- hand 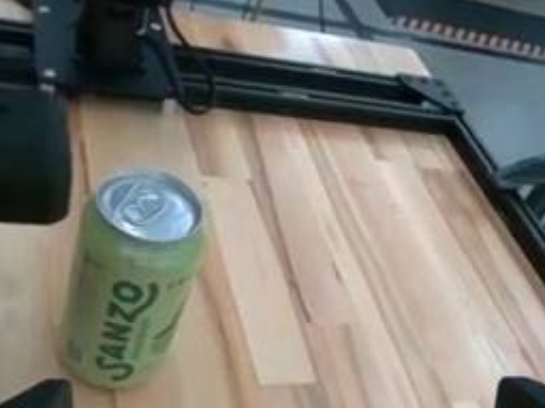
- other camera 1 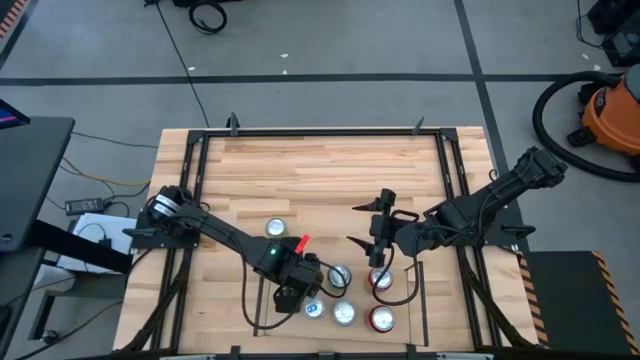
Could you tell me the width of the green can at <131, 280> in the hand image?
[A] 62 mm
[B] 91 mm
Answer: [A] 62 mm
